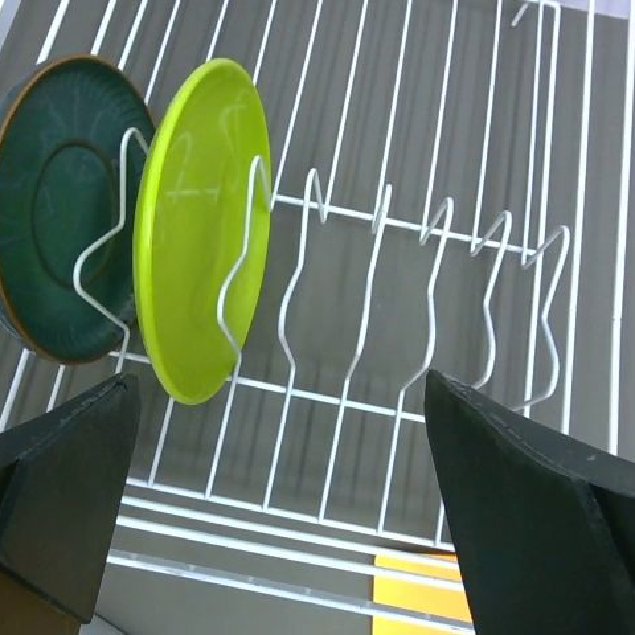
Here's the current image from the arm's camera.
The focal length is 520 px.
Operator: Forward distance along the approach axis, fingertips to the teal plate @ (48, 159)?
Robot: 0.100 metres.
Operator: Along the approach vector, what's the offset from the TCP to the lime green plate @ (212, 128)?
Robot: 0.125 metres.
Operator: How far do I shift left or right to line up with the lime green plate @ (212, 128)?
Robot: Left 0.030 metres.
Operator: gripper to the teal plate @ (48, 159): go left or go right?
Robot: Left.
